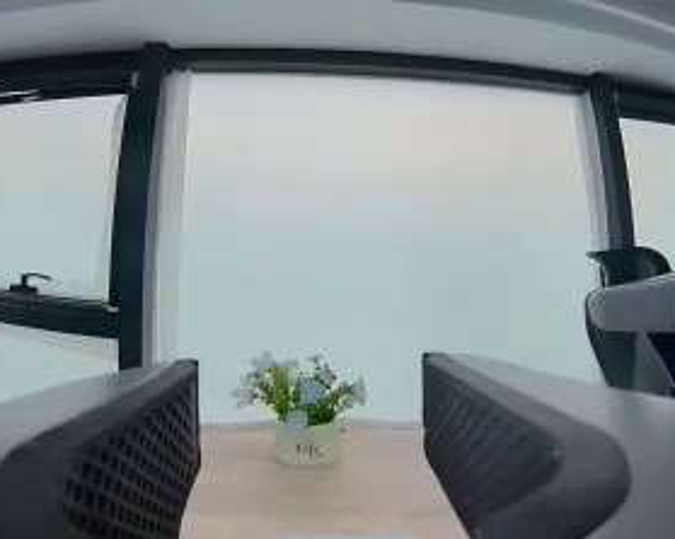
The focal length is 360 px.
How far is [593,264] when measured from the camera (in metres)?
1.264

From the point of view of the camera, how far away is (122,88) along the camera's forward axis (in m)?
0.984

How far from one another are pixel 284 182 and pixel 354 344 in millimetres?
561

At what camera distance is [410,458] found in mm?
680

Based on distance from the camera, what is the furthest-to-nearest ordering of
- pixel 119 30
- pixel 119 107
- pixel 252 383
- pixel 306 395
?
pixel 119 107
pixel 119 30
pixel 252 383
pixel 306 395

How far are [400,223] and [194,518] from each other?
37.36 inches

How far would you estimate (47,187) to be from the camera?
102.3 centimetres

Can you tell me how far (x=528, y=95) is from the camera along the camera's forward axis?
3.948 ft

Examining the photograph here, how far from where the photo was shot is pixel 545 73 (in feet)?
3.808

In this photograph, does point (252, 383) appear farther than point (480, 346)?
No

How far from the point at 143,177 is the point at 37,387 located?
846 millimetres

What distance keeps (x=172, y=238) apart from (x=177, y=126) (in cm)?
36.9

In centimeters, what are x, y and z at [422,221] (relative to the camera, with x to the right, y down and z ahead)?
(27.8, -15.3, 117.6)

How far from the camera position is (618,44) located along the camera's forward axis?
0.908 meters

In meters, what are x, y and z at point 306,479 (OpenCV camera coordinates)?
(-0.049, 0.363, 0.608)

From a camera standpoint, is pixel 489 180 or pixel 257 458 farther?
pixel 489 180

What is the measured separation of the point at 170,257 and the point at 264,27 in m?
0.777

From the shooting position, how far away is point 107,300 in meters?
1.039

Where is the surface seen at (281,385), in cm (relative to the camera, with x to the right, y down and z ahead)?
(-10.1, 21.9, 68.5)

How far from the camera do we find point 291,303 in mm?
1145

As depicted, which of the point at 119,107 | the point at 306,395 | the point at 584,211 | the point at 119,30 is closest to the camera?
the point at 306,395

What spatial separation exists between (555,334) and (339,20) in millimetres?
1289
